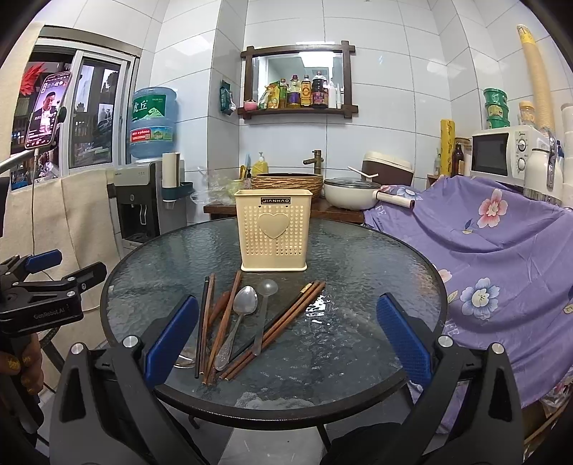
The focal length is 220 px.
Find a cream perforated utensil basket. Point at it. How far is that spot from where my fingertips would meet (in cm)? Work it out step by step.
Where the fingertips would meet: pixel (287, 291), depth ≈ 12.9 cm
Cream perforated utensil basket: pixel (271, 217), depth ≈ 40.5 cm
Ahead = object depth - fingertip depth = 40.5 - 12.9 = 27.6 cm
Right of the fingertips ≈ -2.7 cm
Down from the fingertips ≈ -6.1 cm
Total distance = √(ahead² + right² + down²) = √(27.6² + (-2.7)² + (-6.1)²) = 28.4 cm
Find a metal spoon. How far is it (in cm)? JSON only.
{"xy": [245, 300], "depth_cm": 32.0}
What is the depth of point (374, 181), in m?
1.063
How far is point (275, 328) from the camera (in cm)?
27.4
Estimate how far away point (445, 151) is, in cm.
100.0
